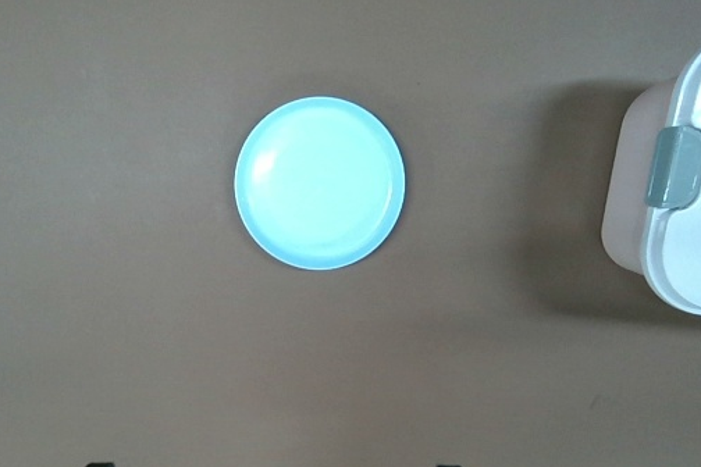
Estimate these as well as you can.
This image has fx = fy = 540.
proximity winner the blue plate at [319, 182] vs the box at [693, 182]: The box.
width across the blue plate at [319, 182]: 18.7 centimetres.
